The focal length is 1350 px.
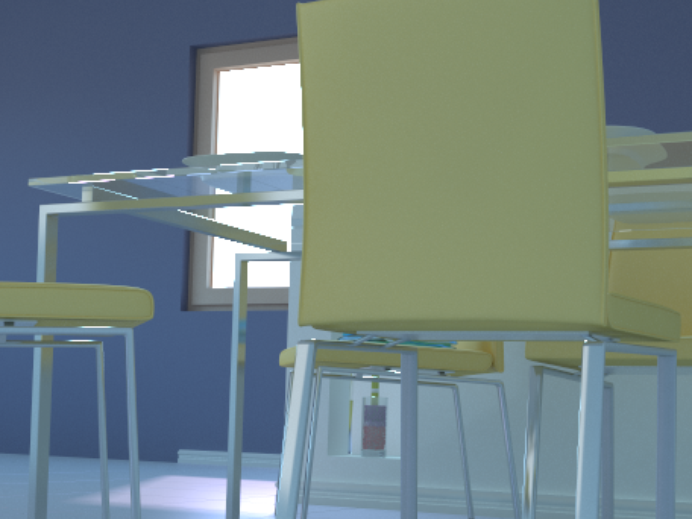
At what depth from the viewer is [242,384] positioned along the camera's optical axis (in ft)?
8.92

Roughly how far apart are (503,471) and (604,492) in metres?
0.57

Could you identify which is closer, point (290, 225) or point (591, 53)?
point (591, 53)

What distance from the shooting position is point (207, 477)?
15.9 ft

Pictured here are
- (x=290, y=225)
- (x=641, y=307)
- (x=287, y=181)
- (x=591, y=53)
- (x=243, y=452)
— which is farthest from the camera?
(x=243, y=452)

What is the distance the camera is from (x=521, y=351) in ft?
10.8

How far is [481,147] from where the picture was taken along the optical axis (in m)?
1.50

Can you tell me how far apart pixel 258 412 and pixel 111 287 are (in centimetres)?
443

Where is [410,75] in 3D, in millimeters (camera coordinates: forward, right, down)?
(1519, 70, -202)

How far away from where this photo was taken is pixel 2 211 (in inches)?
270

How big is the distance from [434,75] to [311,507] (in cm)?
202

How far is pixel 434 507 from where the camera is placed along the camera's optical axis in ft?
10.9

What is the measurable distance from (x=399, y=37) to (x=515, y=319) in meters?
0.34

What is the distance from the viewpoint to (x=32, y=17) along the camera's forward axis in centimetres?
690

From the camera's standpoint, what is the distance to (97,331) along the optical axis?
5.49ft

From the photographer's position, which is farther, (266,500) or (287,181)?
(266,500)

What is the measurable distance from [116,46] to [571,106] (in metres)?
5.43

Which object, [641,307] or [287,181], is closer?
[641,307]

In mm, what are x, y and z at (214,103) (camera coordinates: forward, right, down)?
(6432, -624, -732)

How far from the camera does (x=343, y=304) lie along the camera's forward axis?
61.2 inches

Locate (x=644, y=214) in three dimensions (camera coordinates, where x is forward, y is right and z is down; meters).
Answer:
(2.28, 0.49, -0.07)

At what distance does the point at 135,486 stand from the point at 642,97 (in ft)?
13.8

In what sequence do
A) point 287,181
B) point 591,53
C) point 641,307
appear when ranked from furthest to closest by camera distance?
point 287,181 > point 641,307 > point 591,53
